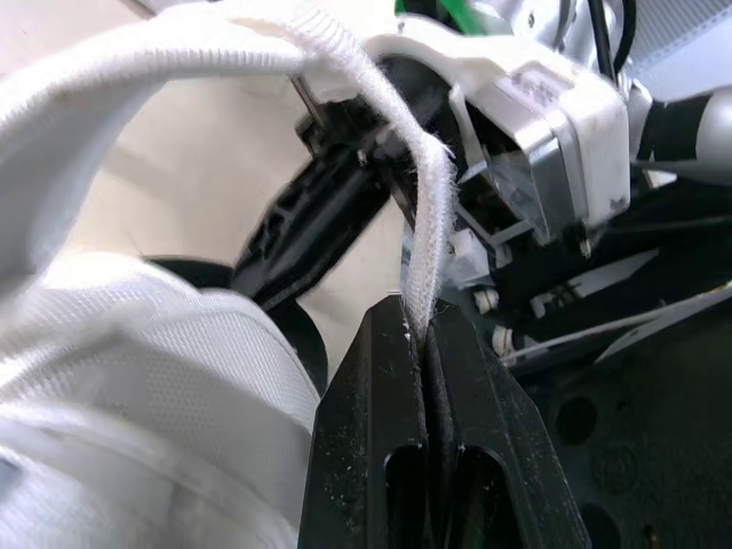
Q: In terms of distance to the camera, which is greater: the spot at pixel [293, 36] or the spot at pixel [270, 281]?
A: The spot at pixel [270, 281].
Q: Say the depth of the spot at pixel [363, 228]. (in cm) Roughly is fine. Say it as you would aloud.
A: Sixteen centimetres.
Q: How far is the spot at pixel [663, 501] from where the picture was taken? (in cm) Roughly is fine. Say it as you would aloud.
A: Twenty-two centimetres.
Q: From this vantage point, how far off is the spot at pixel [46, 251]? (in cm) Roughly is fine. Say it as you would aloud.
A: Nine centimetres.
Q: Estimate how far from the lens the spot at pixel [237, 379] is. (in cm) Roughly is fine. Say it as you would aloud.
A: Ten centimetres.
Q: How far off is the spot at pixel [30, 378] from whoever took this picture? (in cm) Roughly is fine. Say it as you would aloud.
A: Eight centimetres.
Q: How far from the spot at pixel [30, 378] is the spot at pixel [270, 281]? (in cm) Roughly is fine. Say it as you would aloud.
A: Seven centimetres.
